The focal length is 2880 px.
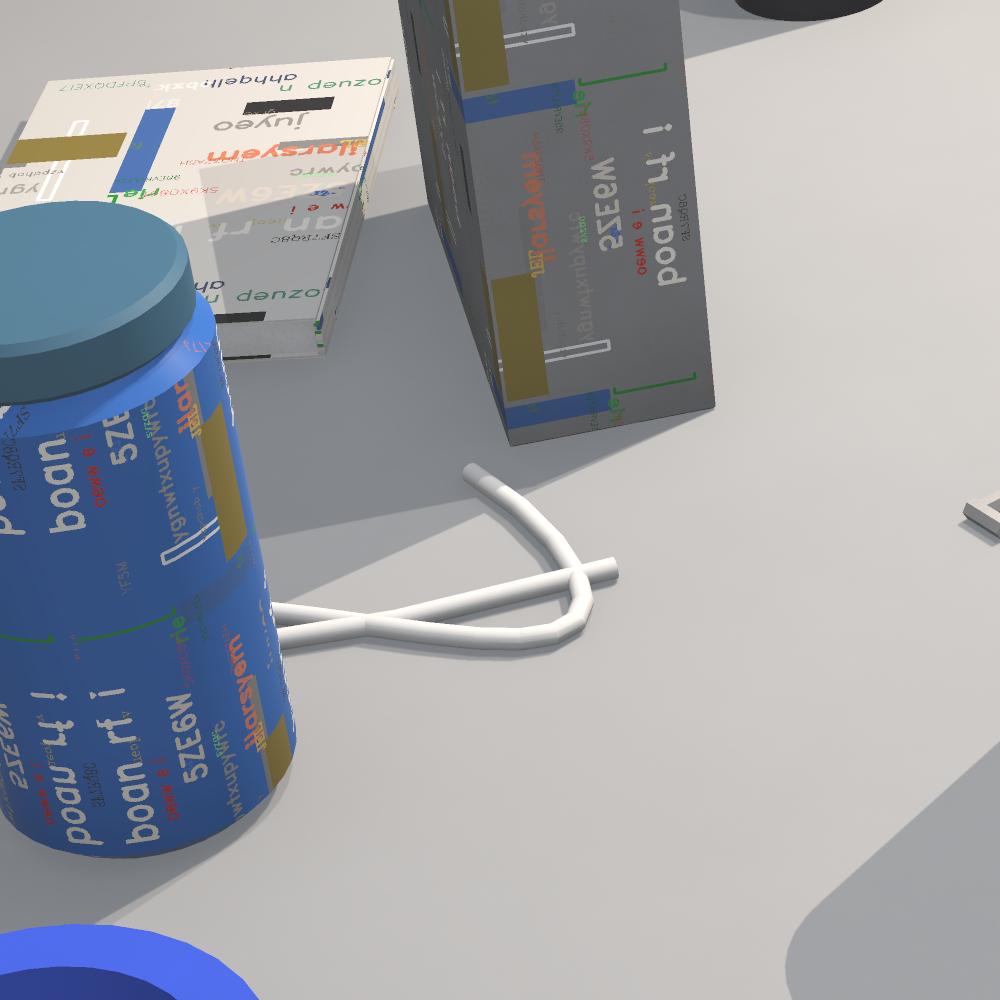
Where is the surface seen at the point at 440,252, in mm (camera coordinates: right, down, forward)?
(-19, -79, 918)

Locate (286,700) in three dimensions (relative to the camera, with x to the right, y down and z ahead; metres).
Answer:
(-0.051, 0.048, 0.693)

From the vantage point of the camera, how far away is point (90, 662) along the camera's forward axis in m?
0.643

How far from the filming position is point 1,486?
0.618 metres

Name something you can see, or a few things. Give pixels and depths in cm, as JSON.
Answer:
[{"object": "book", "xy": [228, 180], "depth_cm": 94.8}]

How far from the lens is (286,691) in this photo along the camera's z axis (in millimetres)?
694

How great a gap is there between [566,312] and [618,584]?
86 mm

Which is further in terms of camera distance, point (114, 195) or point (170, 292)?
point (114, 195)

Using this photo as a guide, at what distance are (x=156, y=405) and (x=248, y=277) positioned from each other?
27.5 centimetres

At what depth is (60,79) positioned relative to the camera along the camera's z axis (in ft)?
3.501

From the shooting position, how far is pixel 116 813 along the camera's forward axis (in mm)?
666

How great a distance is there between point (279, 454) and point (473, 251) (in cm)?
8.1

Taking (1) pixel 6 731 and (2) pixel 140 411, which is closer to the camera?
(2) pixel 140 411

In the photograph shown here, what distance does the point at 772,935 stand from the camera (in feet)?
2.077

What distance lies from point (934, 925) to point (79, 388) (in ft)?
0.718

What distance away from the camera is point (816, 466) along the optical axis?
788mm

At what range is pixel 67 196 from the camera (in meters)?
0.952

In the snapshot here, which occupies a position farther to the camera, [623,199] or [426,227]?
[426,227]
